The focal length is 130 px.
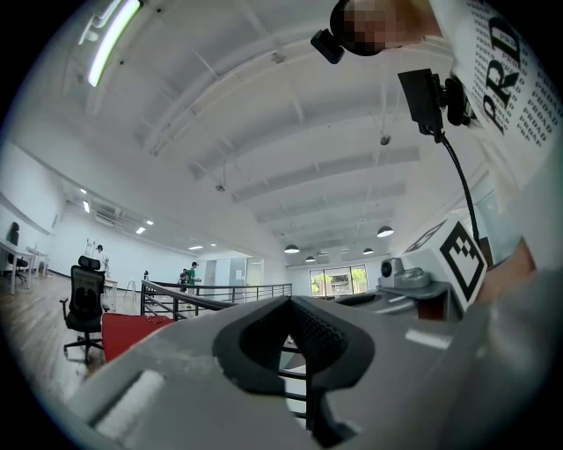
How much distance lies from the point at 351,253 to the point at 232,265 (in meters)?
5.647

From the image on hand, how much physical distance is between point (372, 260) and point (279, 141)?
6.556 metres

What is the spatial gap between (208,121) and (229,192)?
2.285m

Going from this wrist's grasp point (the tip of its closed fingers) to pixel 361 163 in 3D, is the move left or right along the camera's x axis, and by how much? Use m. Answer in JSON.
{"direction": "right", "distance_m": 1.899}

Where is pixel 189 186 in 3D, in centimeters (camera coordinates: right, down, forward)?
(-218.4, -97.5, 263.6)

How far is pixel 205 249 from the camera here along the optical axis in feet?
18.616

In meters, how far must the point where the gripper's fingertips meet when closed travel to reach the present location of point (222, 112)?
2.655

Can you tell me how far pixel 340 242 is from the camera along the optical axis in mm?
6267

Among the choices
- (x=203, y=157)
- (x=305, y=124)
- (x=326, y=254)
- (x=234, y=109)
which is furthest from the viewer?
(x=326, y=254)

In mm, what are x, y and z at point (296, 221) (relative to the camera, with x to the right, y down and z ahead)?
(522, -295, 5177)

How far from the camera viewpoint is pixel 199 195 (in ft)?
9.435

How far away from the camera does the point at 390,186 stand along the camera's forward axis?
343.7 centimetres

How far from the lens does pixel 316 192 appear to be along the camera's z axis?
12.606 ft

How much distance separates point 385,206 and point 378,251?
10.671 ft

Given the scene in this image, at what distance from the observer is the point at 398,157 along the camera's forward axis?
2.448m

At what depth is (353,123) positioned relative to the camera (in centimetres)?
183.7

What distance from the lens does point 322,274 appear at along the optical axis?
5.995 m

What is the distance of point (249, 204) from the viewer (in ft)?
14.158

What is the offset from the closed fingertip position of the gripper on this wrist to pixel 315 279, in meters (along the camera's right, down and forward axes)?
(1.490, 2.381, 5.840)

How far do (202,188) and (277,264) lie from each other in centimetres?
453.5

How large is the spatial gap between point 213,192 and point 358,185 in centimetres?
414.2

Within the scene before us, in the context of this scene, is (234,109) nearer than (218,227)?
Yes

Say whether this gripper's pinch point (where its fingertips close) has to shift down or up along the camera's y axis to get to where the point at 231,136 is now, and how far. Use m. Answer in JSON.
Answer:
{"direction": "up", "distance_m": 1.763}

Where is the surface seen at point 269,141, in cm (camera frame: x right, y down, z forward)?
(-25.2, -156.6, 213.7)

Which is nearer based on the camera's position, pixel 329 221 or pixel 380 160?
pixel 380 160

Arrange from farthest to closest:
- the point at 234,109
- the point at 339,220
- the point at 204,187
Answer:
the point at 339,220
the point at 204,187
the point at 234,109

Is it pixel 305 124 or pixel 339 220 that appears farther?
pixel 339 220
